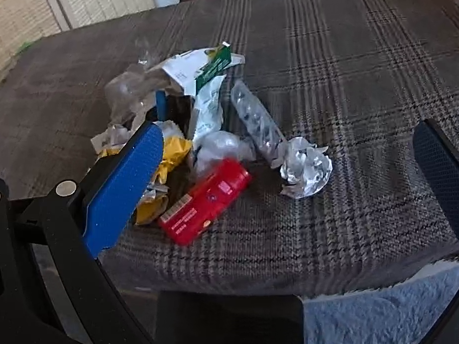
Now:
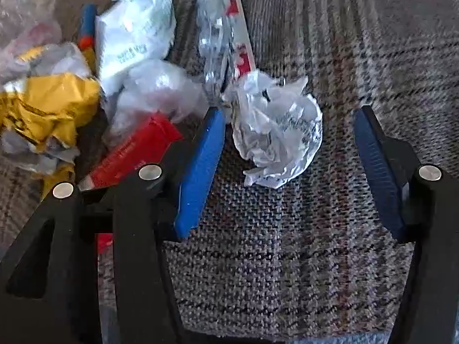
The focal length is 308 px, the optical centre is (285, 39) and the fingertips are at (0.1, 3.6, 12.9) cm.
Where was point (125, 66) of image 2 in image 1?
[202, 134]
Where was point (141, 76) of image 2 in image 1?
[216, 139]
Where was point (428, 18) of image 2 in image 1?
[376, 98]
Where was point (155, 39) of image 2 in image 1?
[213, 119]
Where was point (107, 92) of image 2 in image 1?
[194, 148]
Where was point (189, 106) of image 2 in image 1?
[242, 155]
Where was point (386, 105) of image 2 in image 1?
[351, 148]
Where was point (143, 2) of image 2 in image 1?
[204, 97]
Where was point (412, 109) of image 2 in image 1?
[366, 149]
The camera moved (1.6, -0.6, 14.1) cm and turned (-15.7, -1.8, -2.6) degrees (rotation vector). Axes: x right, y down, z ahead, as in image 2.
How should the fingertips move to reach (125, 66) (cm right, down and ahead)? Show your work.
Same point in image 1: (202, 134)
Lens distortion: too large to triangulate
Depth ≈ 15.4 cm
Right of the camera ≈ -8.9 cm
Down from the camera ≈ 1.5 cm
From the fingertips = (right, down, depth) − fingertips = (-8.9, 1.5, 15.4) − (0.1, 3.6, 12.9) = (-9.0, -2.1, 2.5) cm
If I closed now, would that point be between the fingertips? no
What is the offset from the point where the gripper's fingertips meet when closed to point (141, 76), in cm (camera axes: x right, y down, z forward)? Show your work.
Same point in image 1: (216, 139)
Lens distortion: noticeable, but triangulation still works here
Corrected for the turn = (216, 139) rotated by (15.7, 1.8, 2.6) degrees = (227, 48)
Disparity in x = 227 − 141 = 86 px
Pixels from centre = 227 − 285 = -58 px
Depth = (focal length × move right − pixels from centre × move ahead) / disparity = (308 × 1.6 − (-58) × 14.1) / 86 = (492.8 − (-817.8)) / 86 = 1310.6 / 86 = 15.2 cm
Right of the camera ≈ -7.7 cm
Down from the camera ≈ 2.0 cm
From the fingertips = (right, down, depth) − fingertips = (-7.7, 2.0, 15.2) − (0.1, 3.6, 12.9) = (-7.8, -1.6, 2.3) cm
If I closed now, would that point be between the fingertips? no
